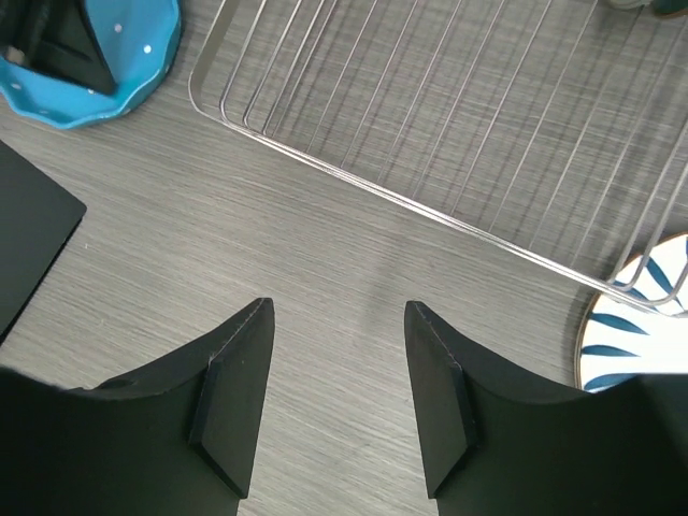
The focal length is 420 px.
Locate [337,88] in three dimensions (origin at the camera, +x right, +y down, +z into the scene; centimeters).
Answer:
(-0.7, -14.0, 34.9)

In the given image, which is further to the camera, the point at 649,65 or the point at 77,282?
the point at 77,282

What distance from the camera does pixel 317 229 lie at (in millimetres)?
344

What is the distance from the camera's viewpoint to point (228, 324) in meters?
0.114

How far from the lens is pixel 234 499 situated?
3.95 inches

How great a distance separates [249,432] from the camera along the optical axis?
0.374 feet

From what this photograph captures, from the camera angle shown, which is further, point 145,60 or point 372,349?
point 145,60

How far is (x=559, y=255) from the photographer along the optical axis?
1.023 ft

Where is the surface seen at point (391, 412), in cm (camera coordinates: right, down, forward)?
(3.6, 12.0, 32.6)

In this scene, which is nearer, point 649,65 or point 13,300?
point 649,65

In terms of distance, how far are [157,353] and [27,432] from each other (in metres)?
0.355

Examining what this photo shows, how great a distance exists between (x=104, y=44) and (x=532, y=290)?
1.399 feet

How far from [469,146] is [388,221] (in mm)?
86

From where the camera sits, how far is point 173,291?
1.189 feet

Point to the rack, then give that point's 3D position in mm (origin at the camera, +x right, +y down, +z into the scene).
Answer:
[453,117], at (85, -110, 331)

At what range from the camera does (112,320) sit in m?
0.371

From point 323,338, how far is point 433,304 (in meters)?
0.092

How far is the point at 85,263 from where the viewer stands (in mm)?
379
